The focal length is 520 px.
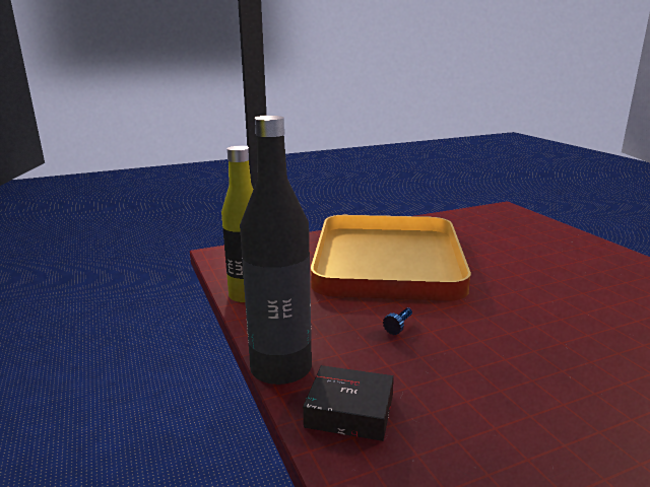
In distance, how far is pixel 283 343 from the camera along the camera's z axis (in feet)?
1.94

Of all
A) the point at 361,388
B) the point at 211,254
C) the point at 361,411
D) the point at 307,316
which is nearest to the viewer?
the point at 361,411

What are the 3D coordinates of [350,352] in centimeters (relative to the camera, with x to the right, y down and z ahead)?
(3.3, 14.0, 67.2)

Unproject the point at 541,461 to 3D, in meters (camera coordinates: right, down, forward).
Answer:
(0.207, 0.208, 0.499)

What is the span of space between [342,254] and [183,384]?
3.829 feet

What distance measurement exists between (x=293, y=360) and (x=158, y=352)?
161.3 cm

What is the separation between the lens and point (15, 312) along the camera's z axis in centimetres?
237.1

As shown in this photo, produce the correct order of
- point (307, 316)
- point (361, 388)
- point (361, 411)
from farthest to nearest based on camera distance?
1. point (307, 316)
2. point (361, 388)
3. point (361, 411)

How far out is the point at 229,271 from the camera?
792mm

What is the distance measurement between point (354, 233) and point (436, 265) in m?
0.21

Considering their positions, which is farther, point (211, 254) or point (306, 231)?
point (211, 254)

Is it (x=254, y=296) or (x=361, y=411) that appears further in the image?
(x=254, y=296)

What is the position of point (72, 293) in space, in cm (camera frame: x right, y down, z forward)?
(-122.7, 24.4, 254.4)

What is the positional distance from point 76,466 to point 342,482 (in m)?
1.35

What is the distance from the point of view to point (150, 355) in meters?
2.05

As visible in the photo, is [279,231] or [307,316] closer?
[279,231]

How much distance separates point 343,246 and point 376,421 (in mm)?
514

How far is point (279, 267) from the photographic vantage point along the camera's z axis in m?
0.56

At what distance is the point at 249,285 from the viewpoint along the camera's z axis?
57.8 centimetres

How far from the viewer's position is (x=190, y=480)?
1.47m

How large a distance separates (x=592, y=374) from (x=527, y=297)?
19.7 centimetres

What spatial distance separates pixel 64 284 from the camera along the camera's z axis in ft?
8.66

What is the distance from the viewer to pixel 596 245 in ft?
3.29
